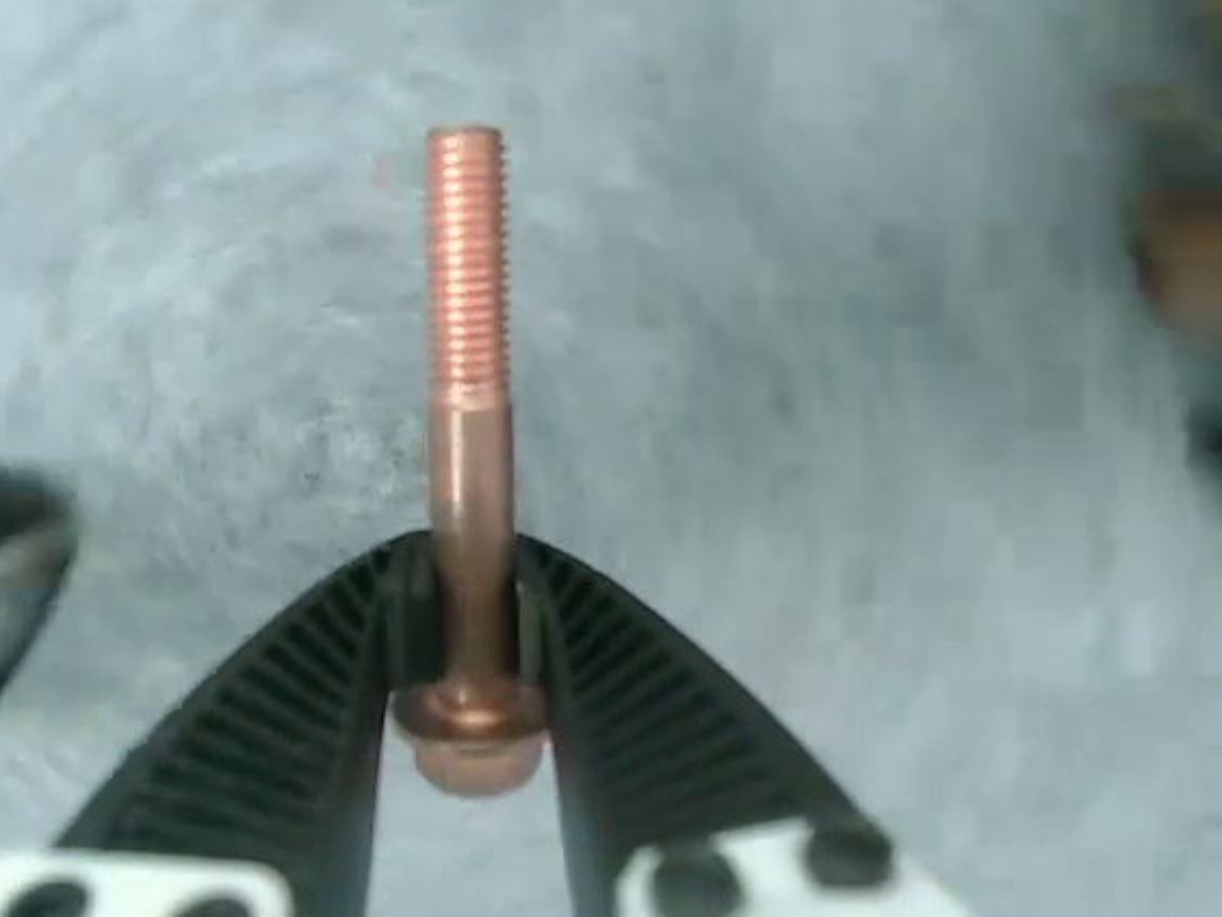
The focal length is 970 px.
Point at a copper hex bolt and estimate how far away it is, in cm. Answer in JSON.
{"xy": [477, 712], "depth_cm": 11.7}
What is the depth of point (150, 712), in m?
0.225
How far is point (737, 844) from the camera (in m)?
0.077
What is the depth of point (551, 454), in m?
0.193
